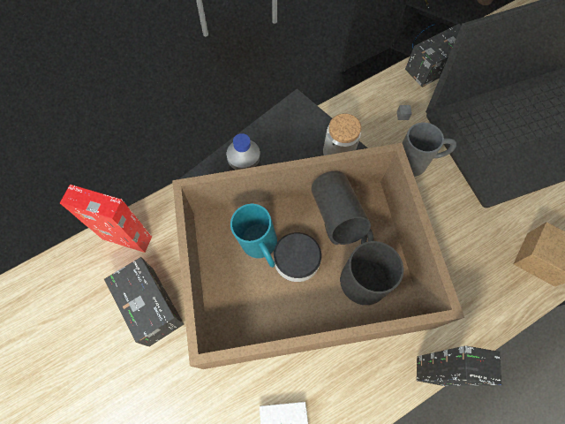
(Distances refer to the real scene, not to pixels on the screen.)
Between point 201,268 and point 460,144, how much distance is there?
570 mm

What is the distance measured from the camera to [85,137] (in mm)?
1927

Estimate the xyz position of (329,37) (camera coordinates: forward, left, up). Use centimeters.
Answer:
(218.8, -24.8, 92.0)

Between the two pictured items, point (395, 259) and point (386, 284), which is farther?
point (386, 284)

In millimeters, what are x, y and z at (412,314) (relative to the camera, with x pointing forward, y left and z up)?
(726, -224, -176)

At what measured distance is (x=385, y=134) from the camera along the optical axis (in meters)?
0.874

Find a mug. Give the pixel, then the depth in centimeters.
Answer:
[371,271], 75.0 centimeters

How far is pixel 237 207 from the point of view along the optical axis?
799 mm

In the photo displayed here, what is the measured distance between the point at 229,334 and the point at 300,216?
25.3 centimetres

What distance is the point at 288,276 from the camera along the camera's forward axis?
715 mm

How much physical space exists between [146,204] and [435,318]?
0.555 metres

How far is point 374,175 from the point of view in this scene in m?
0.792

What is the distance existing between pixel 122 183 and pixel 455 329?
1549 millimetres

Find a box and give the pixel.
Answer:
(432, 56)

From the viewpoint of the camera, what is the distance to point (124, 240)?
72.2 cm

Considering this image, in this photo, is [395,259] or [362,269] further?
[362,269]

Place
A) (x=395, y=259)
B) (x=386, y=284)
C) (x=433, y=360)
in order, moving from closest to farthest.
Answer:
(x=433, y=360)
(x=395, y=259)
(x=386, y=284)

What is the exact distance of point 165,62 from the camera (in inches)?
83.22

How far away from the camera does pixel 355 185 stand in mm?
819
